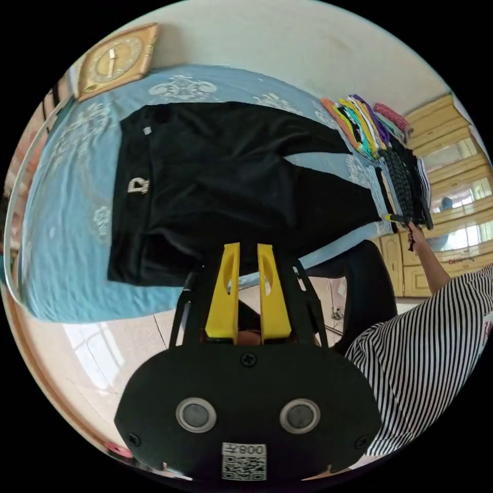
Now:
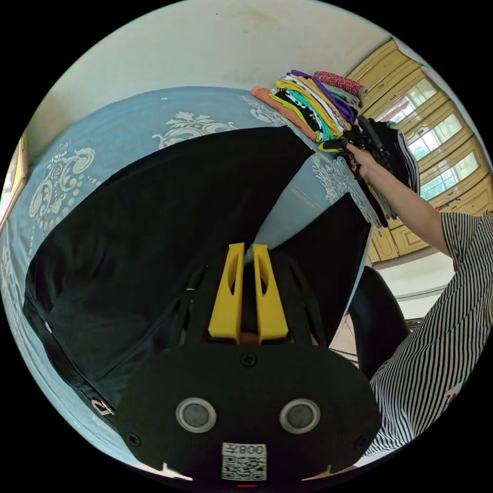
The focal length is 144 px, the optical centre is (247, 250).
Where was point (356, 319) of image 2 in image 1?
[350, 276]
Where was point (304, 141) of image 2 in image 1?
[346, 145]
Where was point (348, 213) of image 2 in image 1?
[363, 196]
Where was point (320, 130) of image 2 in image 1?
[361, 142]
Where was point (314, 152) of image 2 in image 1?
[351, 153]
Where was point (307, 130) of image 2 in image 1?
[352, 139]
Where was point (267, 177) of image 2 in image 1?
[313, 144]
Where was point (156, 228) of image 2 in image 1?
[251, 130]
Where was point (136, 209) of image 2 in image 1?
[242, 119]
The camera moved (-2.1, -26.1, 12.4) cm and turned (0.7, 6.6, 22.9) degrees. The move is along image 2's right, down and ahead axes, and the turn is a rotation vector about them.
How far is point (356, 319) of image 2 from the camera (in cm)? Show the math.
In image 1: (350, 276)
Lens distortion: too large to triangulate
Depth ≈ 35.7 cm
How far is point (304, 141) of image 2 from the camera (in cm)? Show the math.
In image 1: (346, 145)
Lens distortion: too large to triangulate
Depth ≈ 45.1 cm
